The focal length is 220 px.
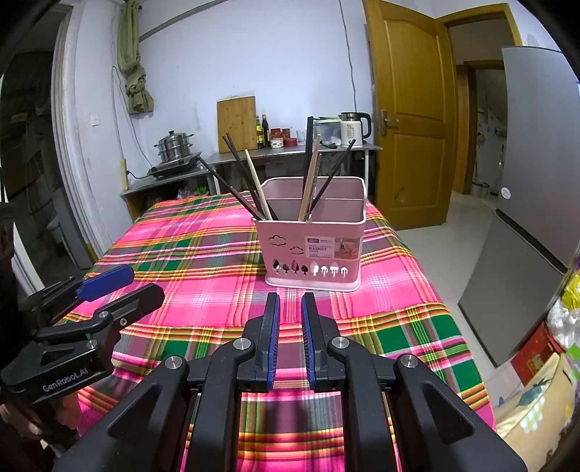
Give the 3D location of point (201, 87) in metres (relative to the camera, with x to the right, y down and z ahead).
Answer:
(-0.686, -1.232, 1.352)

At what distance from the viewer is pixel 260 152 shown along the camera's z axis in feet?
4.677

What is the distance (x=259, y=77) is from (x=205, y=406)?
6.162ft

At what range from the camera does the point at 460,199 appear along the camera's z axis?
228.1 cm

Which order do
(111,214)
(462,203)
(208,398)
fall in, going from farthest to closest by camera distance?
1. (462,203)
2. (111,214)
3. (208,398)

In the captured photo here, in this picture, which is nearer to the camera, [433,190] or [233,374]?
[233,374]

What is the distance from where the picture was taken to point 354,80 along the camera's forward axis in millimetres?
1397

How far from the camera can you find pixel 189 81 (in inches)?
51.41

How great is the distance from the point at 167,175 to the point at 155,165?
508 millimetres

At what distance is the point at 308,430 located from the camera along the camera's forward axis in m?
0.155

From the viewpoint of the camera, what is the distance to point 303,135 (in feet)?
5.180

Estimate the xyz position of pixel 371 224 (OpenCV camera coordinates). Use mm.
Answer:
(175, -39, 444)

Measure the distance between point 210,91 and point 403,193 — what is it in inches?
68.10

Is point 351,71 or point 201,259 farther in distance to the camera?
point 351,71

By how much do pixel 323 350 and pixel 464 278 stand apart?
164.1 cm

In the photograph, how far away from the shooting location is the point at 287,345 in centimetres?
24.4

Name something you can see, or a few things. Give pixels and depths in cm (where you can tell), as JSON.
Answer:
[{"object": "metal counter", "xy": [290, 153], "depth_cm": 128.1}, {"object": "yellow door", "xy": [410, 102], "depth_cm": 119.2}, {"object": "kettle", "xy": [353, 127], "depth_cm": 121.3}, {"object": "pink utensil basket", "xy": [312, 251], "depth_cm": 29.2}, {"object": "grey fridge", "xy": [537, 189]}, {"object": "plaid cloth", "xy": [203, 254], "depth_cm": 43.1}]

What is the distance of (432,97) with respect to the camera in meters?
1.159
